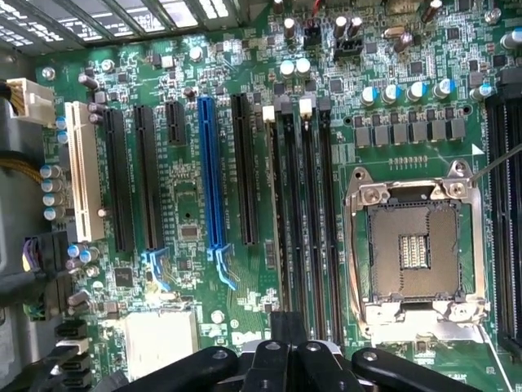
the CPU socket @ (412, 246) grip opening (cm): 8
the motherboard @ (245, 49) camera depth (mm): 196
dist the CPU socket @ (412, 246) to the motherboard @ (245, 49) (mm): 155
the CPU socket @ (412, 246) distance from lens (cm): 19
